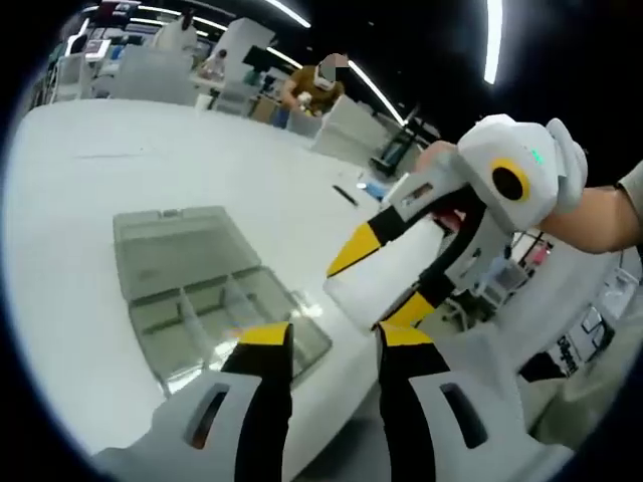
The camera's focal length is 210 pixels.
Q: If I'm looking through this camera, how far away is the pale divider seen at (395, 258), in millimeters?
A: about 576 millimeters
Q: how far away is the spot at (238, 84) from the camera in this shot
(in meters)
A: about 2.143 meters
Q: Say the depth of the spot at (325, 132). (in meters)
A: about 1.084 meters
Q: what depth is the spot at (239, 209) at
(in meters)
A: about 0.363 meters
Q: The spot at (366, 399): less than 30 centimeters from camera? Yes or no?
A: yes
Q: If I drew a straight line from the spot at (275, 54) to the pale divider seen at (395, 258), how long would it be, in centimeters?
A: about 424.6 centimeters
